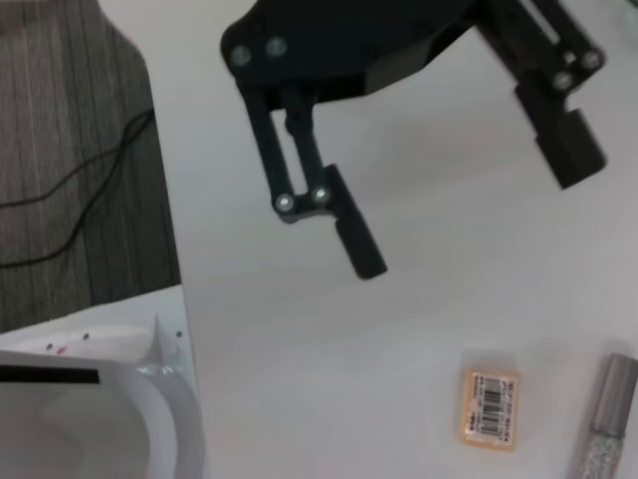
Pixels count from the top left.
the spot at pixel 120,82 camera range: 1.275 m.
range to the spot at pixel 601,268: 0.263 m.
the spot at pixel 431,120 to the spot at pixel 601,268 dist: 0.104 m.
